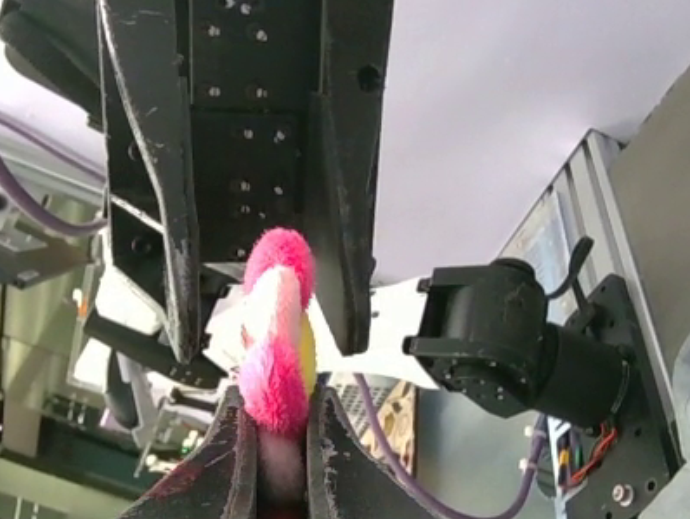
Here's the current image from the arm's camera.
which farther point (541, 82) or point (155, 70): point (541, 82)
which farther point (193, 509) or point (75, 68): point (75, 68)
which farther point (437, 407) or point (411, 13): point (437, 407)
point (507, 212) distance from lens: 76.7 cm
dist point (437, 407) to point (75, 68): 62.1 cm
